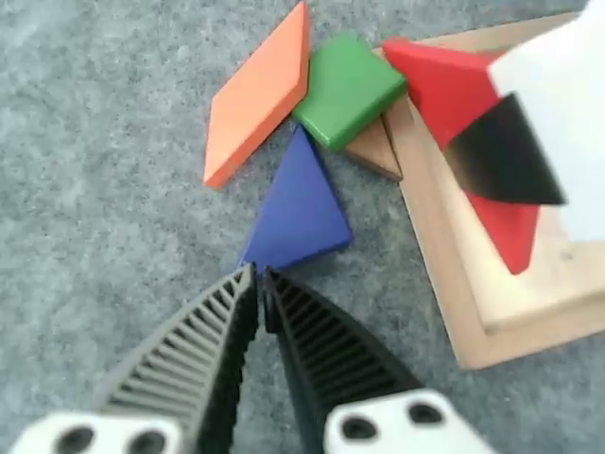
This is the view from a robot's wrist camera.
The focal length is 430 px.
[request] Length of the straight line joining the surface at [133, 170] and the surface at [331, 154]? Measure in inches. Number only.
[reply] 2.9
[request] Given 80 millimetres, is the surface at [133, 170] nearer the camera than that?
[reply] No.
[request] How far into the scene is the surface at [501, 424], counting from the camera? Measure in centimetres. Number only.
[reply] 14.8
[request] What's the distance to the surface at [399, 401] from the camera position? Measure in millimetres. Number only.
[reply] 76
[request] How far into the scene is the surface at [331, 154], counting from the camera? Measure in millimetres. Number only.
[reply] 163
